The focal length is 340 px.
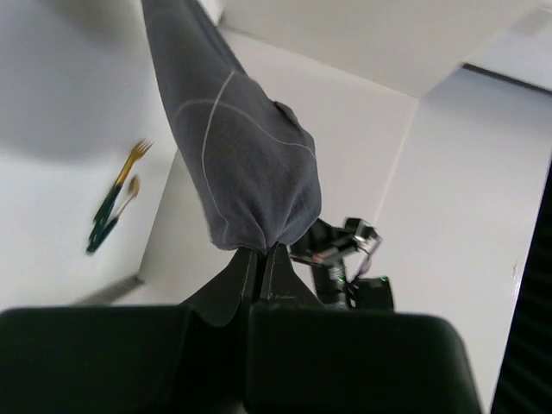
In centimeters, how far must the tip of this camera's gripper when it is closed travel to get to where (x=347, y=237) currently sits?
42.0

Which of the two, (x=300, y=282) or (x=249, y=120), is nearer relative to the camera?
(x=300, y=282)

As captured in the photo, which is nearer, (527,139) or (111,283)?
(111,283)

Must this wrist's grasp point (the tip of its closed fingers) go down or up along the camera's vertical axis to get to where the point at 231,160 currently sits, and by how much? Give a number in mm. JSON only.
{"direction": "up", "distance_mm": 37}

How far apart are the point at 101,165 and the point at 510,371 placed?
2.688 meters

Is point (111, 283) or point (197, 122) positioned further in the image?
point (111, 283)

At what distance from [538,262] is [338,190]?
2075 millimetres

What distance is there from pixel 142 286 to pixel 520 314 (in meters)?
2.416

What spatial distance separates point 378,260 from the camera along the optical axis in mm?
884

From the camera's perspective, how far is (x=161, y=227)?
3.048 ft

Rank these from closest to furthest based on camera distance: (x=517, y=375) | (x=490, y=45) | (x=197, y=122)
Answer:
(x=197, y=122) < (x=490, y=45) < (x=517, y=375)

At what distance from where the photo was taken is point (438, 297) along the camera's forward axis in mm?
865

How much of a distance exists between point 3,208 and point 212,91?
0.384 m

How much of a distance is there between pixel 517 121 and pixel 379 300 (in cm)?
66.0

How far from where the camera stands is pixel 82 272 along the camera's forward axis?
1.992 ft

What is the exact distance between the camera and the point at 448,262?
34.02 inches

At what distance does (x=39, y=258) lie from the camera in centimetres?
48.1

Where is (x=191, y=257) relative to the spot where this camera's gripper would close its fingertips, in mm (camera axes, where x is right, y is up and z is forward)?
(-227, -113, 780)

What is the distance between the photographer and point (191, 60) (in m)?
0.146

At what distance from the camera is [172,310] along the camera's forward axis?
0.036 metres

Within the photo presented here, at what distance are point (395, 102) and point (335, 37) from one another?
0.252 metres

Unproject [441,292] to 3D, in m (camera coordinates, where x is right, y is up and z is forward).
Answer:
(0.424, -0.212, 0.865)

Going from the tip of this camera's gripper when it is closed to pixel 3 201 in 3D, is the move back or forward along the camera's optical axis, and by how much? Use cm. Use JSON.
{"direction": "forward", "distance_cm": 23.9}

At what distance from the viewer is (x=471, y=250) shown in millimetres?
859

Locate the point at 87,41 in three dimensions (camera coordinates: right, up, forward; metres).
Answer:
(-0.240, 0.214, 0.427)

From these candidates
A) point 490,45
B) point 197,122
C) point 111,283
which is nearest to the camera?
point 197,122

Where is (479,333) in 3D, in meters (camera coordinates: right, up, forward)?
(0.518, -0.314, 0.855)
